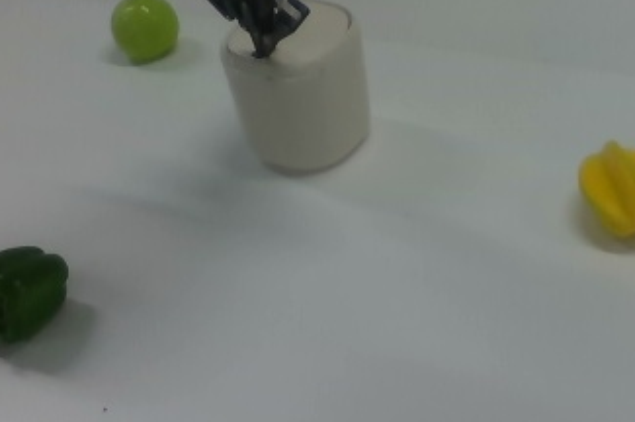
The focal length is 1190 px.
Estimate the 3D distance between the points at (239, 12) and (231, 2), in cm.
1.8
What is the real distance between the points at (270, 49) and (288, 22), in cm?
8.8
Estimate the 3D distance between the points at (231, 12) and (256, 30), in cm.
3.0
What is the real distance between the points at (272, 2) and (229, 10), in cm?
6.4
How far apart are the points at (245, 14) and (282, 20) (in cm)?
3.8
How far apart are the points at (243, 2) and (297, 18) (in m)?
0.051
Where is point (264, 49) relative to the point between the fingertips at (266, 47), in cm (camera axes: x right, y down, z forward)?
0.0, 0.3, -1.5
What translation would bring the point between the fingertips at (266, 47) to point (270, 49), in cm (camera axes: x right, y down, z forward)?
0.6, 0.3, -1.9
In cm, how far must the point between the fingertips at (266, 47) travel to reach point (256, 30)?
5.5
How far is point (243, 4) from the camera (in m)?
1.077
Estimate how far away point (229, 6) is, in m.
1.106
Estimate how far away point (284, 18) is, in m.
1.087
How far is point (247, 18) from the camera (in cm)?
110.4
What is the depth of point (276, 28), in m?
1.095
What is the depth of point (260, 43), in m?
1.152
